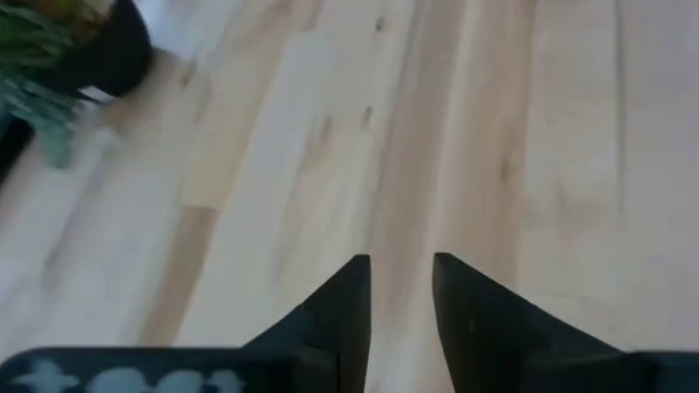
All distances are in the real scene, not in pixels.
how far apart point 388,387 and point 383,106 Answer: Close to 160 mm.
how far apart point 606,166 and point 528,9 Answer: Close to 118 mm.
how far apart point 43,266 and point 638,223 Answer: Close to 362 mm.
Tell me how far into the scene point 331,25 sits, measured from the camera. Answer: It's 304 mm away.
